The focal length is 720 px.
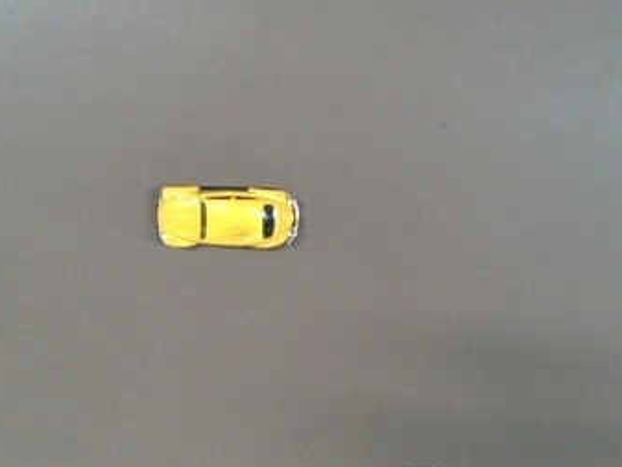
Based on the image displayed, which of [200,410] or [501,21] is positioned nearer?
[501,21]

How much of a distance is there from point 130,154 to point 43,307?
147 millimetres

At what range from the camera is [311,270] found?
0.579m

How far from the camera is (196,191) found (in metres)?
0.543

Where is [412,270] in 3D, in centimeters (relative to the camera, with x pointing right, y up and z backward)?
(8.0, -2.9, -58.2)

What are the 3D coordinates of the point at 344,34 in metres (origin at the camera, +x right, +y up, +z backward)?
(0.025, 0.153, -0.549)

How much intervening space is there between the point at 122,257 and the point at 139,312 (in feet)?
0.157

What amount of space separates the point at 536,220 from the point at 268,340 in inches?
9.17

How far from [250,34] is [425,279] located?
0.238 m

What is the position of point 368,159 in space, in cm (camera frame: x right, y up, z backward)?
(4.4, 5.8, -56.6)

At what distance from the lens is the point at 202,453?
60.0 centimetres

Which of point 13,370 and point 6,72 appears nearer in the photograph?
point 6,72

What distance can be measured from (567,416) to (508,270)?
13.4cm

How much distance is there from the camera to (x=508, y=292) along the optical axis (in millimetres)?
588

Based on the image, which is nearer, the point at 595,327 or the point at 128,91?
the point at 128,91

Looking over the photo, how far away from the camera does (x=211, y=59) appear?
547mm

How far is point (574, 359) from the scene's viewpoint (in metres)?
0.599

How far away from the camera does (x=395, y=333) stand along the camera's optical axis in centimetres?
59.0

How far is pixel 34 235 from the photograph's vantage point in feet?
1.848

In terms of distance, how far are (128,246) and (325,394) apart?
203mm

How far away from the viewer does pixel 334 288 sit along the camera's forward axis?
0.582 meters
